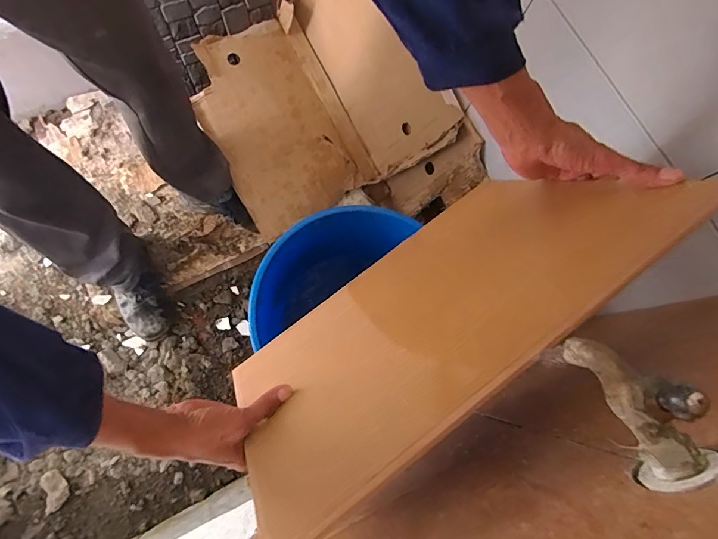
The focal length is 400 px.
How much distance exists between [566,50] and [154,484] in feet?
3.313

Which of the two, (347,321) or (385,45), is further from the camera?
(385,45)

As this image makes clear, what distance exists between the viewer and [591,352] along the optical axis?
0.247m

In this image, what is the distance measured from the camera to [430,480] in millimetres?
376

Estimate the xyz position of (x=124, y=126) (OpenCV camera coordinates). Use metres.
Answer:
(-0.615, -0.372, 0.995)

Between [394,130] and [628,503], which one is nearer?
[628,503]

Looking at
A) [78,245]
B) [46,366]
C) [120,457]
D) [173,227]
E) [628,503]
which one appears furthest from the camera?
[173,227]

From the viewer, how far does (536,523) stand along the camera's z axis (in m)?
0.244

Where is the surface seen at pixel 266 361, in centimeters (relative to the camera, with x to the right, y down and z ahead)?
(-11.9, 11.5, 49.8)

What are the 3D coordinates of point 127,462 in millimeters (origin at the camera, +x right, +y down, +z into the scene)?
(-473, 392, 775)

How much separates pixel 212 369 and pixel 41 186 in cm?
49.0

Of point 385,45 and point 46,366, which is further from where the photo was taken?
point 385,45

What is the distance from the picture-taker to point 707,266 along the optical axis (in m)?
0.484

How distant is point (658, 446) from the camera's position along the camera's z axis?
228 millimetres

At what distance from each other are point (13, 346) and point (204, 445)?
170mm

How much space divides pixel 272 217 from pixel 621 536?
827 mm

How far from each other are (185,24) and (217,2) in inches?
3.30

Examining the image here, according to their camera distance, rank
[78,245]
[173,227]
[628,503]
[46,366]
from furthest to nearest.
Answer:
[173,227], [78,245], [46,366], [628,503]

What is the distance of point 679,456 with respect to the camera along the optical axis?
0.732ft

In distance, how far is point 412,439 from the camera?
28.9 centimetres

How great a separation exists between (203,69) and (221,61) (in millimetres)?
54

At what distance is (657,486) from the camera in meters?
0.228

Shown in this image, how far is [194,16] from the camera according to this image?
33.11 inches
